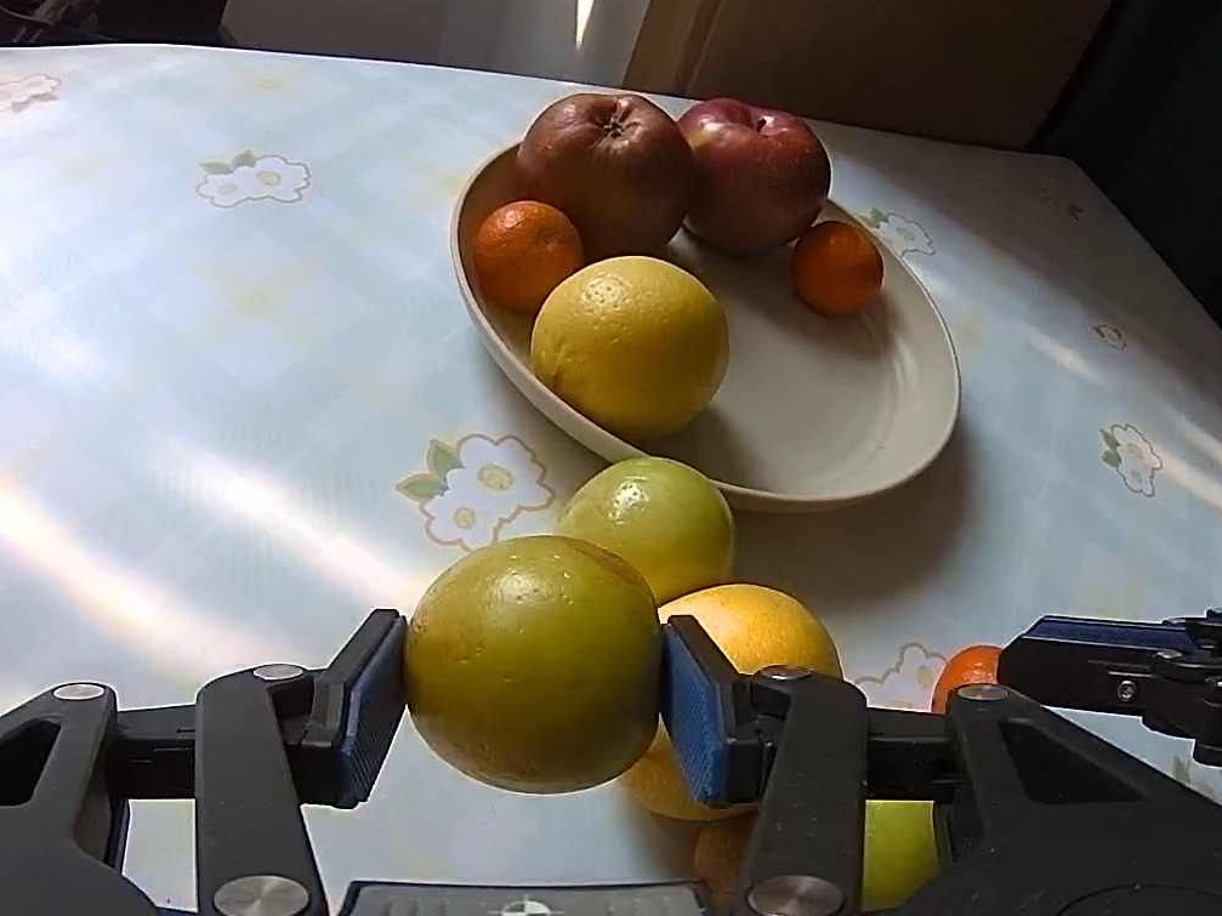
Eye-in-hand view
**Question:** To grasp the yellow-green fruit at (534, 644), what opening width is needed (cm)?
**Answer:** 3.8

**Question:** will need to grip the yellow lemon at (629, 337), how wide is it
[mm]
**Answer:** 55

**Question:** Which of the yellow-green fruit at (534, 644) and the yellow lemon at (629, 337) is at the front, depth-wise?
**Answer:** yellow-green fruit

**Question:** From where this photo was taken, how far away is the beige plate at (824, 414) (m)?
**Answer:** 0.320

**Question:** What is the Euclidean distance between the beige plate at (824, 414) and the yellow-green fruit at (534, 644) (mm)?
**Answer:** 225

